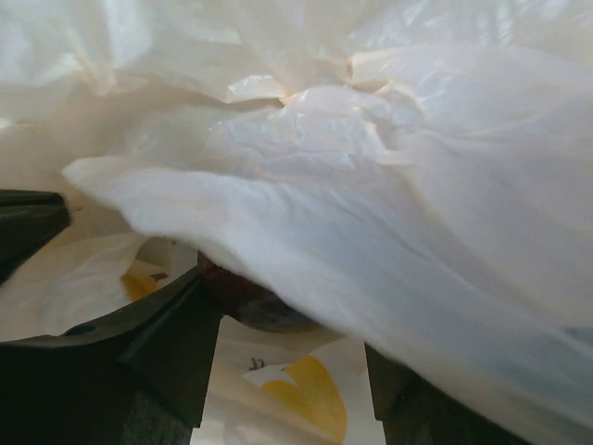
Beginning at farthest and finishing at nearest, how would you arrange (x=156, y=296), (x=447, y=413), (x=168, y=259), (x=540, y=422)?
(x=168, y=259), (x=156, y=296), (x=447, y=413), (x=540, y=422)

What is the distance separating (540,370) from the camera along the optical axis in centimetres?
4.0

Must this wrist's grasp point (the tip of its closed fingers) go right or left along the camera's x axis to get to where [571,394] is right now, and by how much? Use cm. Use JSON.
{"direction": "right", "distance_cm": 3.2}

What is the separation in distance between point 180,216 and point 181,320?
28 millimetres

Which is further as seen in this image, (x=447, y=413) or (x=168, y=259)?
(x=168, y=259)

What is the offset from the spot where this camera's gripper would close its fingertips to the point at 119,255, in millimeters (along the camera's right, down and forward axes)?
(-73, -4, 4)

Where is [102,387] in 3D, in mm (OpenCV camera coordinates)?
(-34, 28, 61)

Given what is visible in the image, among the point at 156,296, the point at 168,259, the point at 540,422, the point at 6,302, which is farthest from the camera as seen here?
the point at 168,259

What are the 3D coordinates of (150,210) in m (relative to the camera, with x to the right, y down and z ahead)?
(-0.043, -0.003, 0.102)

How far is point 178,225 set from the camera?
0.329 feet

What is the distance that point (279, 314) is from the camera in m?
0.110

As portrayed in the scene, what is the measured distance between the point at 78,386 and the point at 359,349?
123 millimetres

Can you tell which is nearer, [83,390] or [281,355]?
[83,390]

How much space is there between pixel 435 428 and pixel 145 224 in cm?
8.5

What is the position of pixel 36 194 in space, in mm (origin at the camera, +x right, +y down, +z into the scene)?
(-107, -11, 144)

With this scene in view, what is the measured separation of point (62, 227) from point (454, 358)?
16.5 cm

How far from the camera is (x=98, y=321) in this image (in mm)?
84

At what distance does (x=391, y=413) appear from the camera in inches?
3.61

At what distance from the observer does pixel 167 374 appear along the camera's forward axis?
8.8 cm

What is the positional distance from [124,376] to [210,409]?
0.268 feet

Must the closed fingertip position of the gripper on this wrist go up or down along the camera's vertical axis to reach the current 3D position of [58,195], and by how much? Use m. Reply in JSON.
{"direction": "up", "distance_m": 0.029}

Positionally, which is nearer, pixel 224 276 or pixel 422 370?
pixel 422 370

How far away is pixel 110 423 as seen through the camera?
0.067 meters

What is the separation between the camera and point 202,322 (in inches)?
4.58

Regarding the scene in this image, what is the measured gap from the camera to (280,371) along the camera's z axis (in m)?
0.152

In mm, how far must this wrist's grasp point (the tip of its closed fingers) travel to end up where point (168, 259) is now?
64
